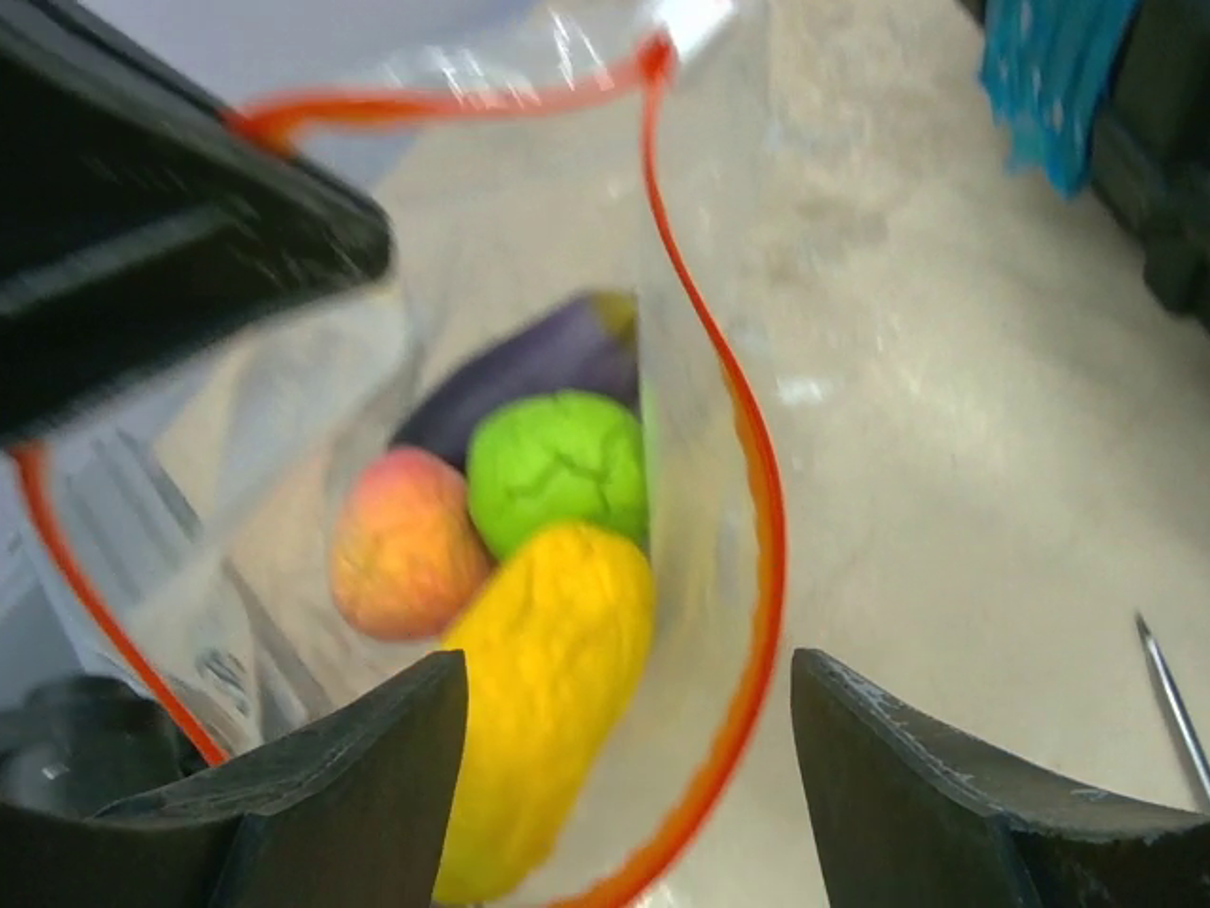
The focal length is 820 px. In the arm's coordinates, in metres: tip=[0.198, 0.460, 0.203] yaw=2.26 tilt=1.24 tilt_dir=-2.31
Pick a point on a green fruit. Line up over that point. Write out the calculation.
Green fruit: at (558, 445)
Going straight down, the gripper lands at: (820, 774)
Offset right in the picture: about -0.056 m
Offset up in the picture: about 0.095 m
Picture right, in the arm's axes = (cos(yaw), sin(yaw)) = (cos(2.26), sin(2.26)) = (-0.636, 0.772)
Picture up, in the arm's axes = (-sin(yaw), cos(yaw)) = (-0.772, -0.636)
Move = offset right * picture right + offset up * picture up = -0.056 * (-0.636, 0.772) + 0.095 * (-0.772, -0.636) = (-0.038, -0.104) m
Target = tip + move = (0.198, 0.460) + (-0.038, -0.104) = (0.160, 0.356) m
Distance to move = sqrt((-0.038)^2 + (-0.104)^2) = 0.111 m
Lined up already (within 0.02 m)? 0.111 >= 0.02, so no
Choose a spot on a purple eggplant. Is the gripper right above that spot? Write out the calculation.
Purple eggplant: at (573, 350)
Going straight down, the gripper lands at: (820, 774)
Offset right in the picture: about -0.062 m
Offset up in the picture: about 0.147 m
Picture right, in the arm's axes = (cos(yaw), sin(yaw)) = (cos(2.26), sin(2.26)) = (-0.636, 0.772)
Picture up, in the arm's axes = (-sin(yaw), cos(yaw)) = (-0.772, -0.636)
Move = offset right * picture right + offset up * picture up = -0.062 * (-0.636, 0.772) + 0.147 * (-0.772, -0.636) = (-0.074, -0.141) m
Target = tip + move = (0.198, 0.460) + (-0.074, -0.141) = (0.124, 0.319) m
Distance to move = sqrt((-0.074)^2 + (-0.141)^2) = 0.159 m
Lined up (within 0.02 m)? 0.159 >= 0.02, so no
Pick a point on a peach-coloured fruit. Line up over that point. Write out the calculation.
Peach-coloured fruit: at (413, 562)
Going straight down, the gripper lands at: (820, 774)
Offset right in the picture: about -0.121 m
Offset up in the picture: about 0.069 m
Picture right, in the arm's axes = (cos(yaw), sin(yaw)) = (cos(2.26), sin(2.26)) = (-0.636, 0.772)
Picture up, in the arm's axes = (-sin(yaw), cos(yaw)) = (-0.772, -0.636)
Move = offset right * picture right + offset up * picture up = -0.121 * (-0.636, 0.772) + 0.069 * (-0.772, -0.636) = (0.024, -0.137) m
Target = tip + move = (0.198, 0.460) + (0.024, -0.137) = (0.222, 0.323) m
Distance to move = sqrt(0.024^2 + (-0.137)^2) = 0.139 m
Lined up already (within 0.02 m)? 0.139 >= 0.02, so no
